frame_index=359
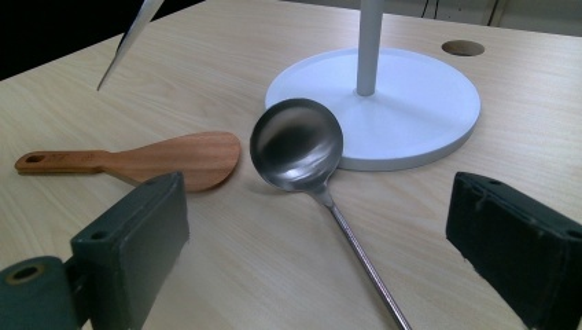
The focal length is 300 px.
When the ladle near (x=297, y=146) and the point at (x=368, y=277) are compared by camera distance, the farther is the ladle near (x=297, y=146).
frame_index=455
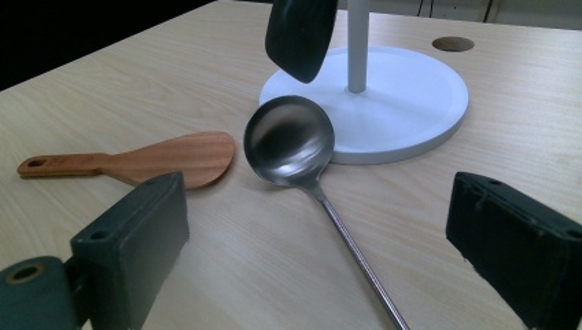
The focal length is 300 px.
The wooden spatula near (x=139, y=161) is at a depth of 272 mm.
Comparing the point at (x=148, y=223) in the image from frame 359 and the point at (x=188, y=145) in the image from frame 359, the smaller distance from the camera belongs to the point at (x=148, y=223) in the image from frame 359.
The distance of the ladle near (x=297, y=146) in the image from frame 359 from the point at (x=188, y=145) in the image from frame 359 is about 110 mm.
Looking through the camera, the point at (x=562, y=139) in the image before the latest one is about 241 mm away.
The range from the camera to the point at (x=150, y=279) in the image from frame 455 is 73 mm.
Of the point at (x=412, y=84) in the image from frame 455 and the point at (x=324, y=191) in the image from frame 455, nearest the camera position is the point at (x=324, y=191) in the image from frame 455.
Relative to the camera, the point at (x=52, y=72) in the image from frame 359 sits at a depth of 461 mm.
